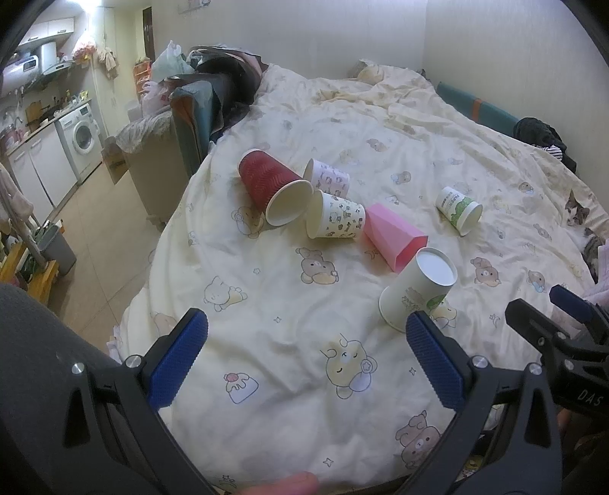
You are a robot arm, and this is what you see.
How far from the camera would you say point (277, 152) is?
about 19.8 inches
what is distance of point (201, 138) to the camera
about 21.0 inches
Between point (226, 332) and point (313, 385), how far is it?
about 3.8 inches
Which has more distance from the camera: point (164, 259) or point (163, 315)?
point (164, 259)
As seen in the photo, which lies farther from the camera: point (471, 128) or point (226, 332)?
point (471, 128)
